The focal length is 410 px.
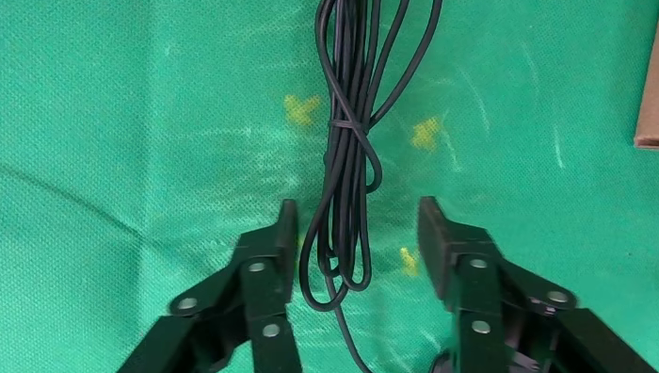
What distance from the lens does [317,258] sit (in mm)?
164

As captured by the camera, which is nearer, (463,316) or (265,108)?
(463,316)

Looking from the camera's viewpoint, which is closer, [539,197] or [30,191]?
[30,191]

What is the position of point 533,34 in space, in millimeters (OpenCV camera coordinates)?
(89, -66, 180)

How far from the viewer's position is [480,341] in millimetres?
88

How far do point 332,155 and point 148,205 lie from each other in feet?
0.236

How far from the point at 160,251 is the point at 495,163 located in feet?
0.485

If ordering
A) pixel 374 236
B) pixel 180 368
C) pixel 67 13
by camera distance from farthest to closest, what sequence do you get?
pixel 374 236 > pixel 67 13 > pixel 180 368

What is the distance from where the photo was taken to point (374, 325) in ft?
0.605

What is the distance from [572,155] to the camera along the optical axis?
7.67 inches

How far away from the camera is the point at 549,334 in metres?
0.098

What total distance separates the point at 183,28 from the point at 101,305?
0.354 ft

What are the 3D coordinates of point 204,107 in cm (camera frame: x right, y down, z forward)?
(-4.6, -2.9, 15.4)

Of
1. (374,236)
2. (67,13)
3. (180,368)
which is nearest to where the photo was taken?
(180,368)

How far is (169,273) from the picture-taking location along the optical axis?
160 millimetres

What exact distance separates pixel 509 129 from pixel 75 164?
17.6 cm

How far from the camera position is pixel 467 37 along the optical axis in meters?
0.174

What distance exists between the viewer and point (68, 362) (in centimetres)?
15.6

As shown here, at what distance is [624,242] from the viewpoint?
0.691ft

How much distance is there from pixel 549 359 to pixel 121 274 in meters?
0.146

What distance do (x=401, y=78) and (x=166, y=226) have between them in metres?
0.109

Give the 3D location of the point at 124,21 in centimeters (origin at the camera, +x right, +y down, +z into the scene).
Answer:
(-7.1, -5.7, 14.4)

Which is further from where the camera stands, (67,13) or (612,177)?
(612,177)
